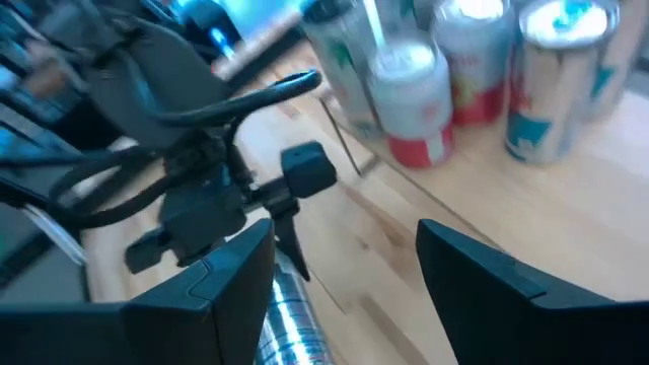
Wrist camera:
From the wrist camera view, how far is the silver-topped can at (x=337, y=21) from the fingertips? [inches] 8.4 inches
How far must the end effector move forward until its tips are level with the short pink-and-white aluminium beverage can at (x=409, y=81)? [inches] 6.5 inches
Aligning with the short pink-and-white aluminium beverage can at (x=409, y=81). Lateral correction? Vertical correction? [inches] 2.1 inches to the right and 1.6 inches up
